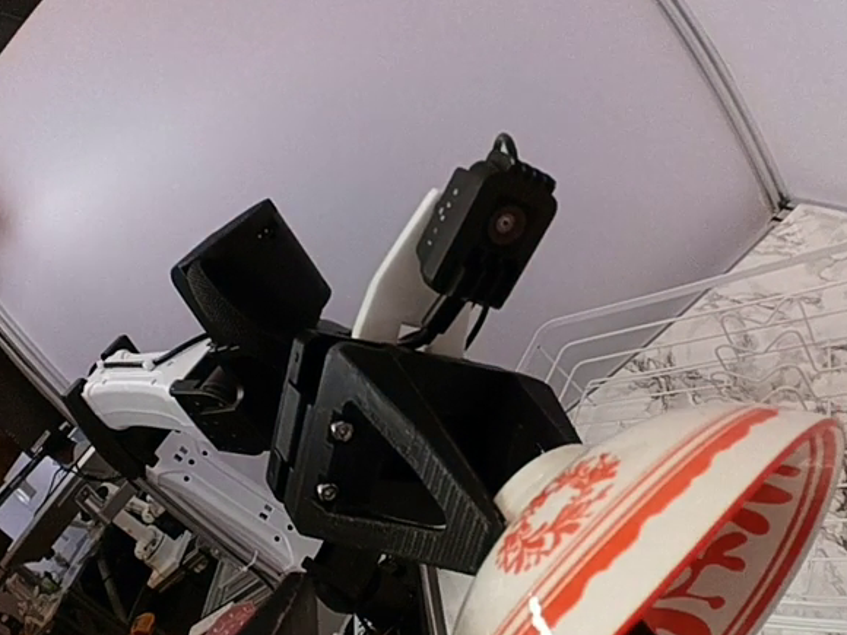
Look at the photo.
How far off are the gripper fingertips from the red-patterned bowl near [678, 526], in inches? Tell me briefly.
The red-patterned bowl near [678, 526] is located 2.2 in from the end effector's fingertips.

